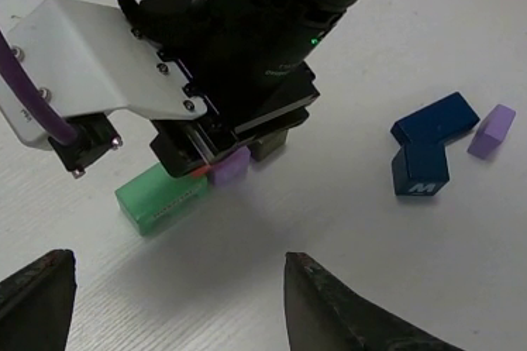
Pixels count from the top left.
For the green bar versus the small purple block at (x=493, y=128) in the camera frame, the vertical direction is down.
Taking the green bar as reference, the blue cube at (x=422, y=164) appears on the right side in the photo.
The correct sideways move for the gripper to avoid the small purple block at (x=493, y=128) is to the left.
